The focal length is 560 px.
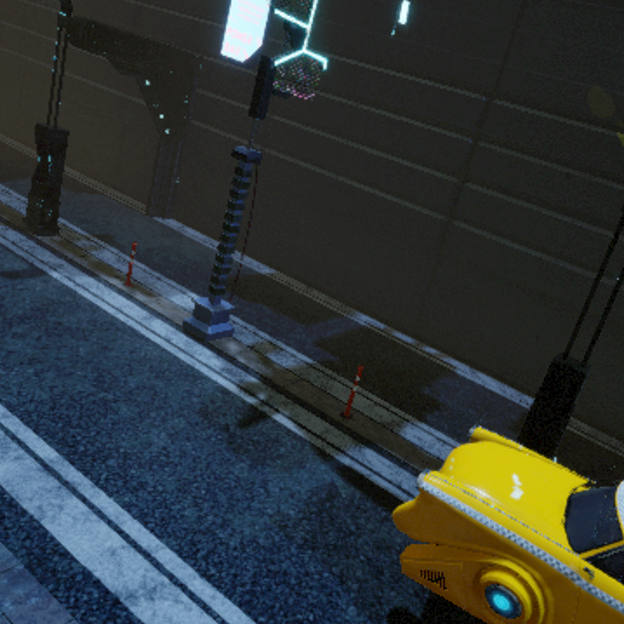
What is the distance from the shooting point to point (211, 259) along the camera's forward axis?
15452mm

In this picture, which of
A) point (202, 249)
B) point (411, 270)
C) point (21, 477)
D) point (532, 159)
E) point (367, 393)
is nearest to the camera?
point (21, 477)

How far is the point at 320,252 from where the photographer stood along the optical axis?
15.2 metres

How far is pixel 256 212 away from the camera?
1639 centimetres

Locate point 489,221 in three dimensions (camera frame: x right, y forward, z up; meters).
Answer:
(4.04, 12.04, 2.05)

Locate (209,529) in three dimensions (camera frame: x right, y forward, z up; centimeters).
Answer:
(-109, 660, -242)

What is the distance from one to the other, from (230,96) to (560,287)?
10.8 metres

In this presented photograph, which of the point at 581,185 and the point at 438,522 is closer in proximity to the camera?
the point at 438,522

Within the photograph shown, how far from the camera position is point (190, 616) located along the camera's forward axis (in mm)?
5558

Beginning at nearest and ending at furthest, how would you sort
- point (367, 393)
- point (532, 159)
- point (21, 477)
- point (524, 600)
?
point (524, 600)
point (21, 477)
point (367, 393)
point (532, 159)

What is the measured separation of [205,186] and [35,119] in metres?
9.03

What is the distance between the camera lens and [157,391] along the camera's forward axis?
895 cm

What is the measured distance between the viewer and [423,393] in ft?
36.0

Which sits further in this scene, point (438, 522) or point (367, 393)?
point (367, 393)

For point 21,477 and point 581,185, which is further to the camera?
point 581,185

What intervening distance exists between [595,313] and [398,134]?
20.2ft

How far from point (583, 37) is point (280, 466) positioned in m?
10.1

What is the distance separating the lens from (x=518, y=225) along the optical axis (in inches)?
458

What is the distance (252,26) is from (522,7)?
679 centimetres

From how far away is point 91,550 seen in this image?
19.8 feet

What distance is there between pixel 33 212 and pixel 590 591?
13.5m

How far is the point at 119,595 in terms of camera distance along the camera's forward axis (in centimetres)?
563

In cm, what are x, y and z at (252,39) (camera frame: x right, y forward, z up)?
(-144, 1449, 708)
